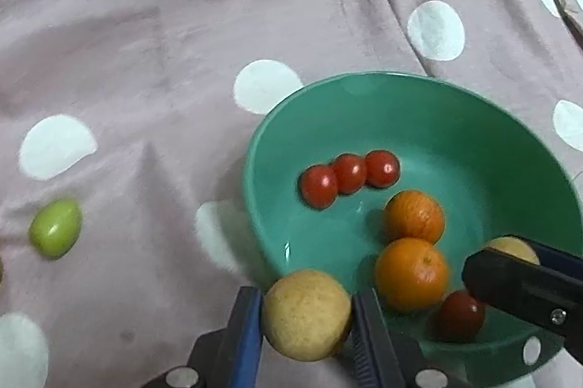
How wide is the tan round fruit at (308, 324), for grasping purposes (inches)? 0.9in wide.
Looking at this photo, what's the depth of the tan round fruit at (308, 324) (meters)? That's 0.103m.
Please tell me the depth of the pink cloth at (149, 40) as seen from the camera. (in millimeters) About 323mm.
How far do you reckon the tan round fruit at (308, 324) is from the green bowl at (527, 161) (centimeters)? 23.1cm or so.
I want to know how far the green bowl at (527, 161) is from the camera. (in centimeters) It's roughly 26.5cm from the lens.
